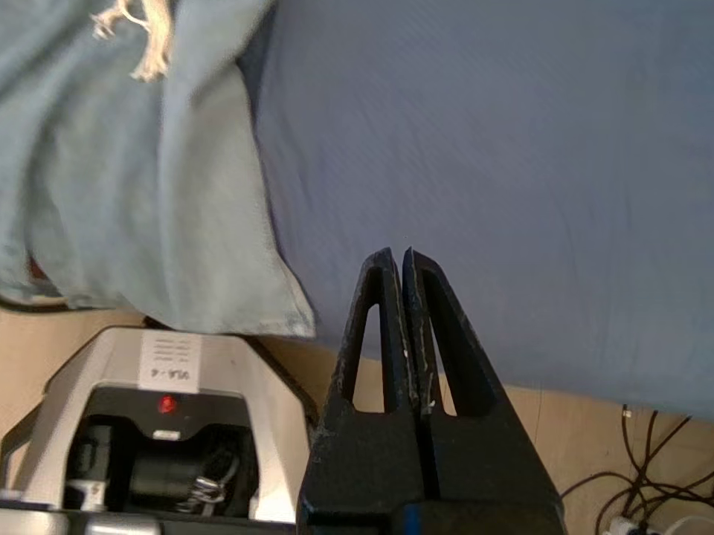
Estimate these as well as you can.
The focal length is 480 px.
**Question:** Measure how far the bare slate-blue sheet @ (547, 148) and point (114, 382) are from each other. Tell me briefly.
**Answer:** Roughly 82.0 cm in a straight line.

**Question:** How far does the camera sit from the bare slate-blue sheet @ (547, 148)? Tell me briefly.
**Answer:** Roughly 41.9 cm.

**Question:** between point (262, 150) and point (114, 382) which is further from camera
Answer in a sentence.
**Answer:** Point (114, 382), it's more distant.

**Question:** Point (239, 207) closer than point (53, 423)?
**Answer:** Yes

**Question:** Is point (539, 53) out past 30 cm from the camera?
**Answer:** Yes

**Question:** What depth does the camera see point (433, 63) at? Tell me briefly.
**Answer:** Depth: 43.4 cm.

